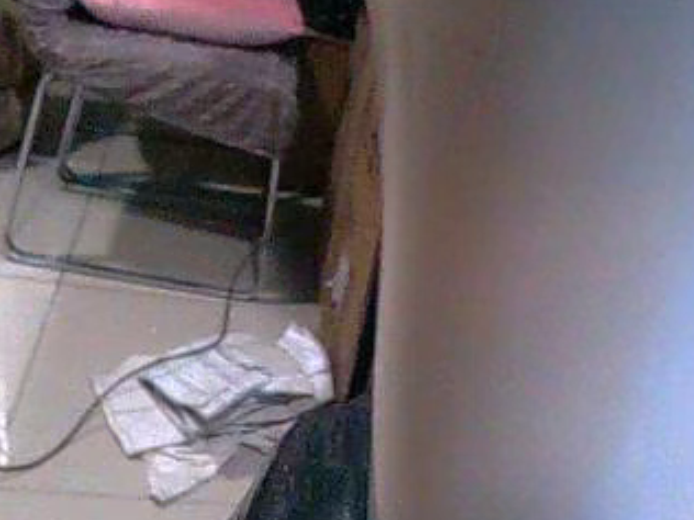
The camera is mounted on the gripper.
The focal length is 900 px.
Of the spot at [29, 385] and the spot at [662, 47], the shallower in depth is the spot at [662, 47].
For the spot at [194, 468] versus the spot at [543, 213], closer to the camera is the spot at [543, 213].
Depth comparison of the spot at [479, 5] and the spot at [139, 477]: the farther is the spot at [139, 477].
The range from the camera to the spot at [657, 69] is 0.049m.
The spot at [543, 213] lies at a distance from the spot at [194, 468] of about 1.104m.
